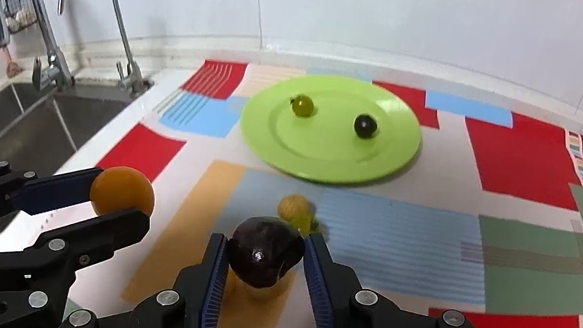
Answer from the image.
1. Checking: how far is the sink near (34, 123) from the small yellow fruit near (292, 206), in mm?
598 millimetres or so.
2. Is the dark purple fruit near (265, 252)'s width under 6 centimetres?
Yep.
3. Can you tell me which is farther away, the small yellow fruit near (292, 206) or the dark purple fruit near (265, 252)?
the small yellow fruit
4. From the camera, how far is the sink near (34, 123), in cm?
About 50.5 centimetres.
